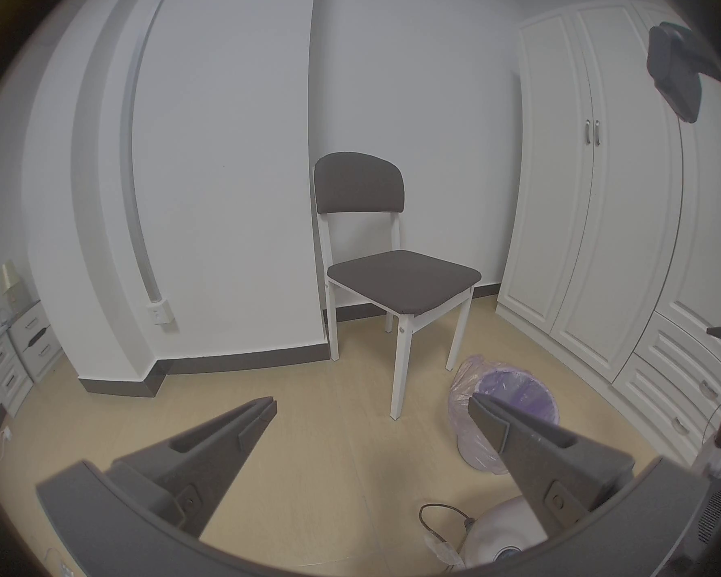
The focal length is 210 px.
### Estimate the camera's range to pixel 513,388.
18.3 inches.

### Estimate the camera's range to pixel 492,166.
40.0 inches.

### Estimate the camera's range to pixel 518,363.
31.0 inches.

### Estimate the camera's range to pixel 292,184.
23.7 inches.

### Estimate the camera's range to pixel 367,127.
31.8 inches.

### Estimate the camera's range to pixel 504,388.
18.7 inches.

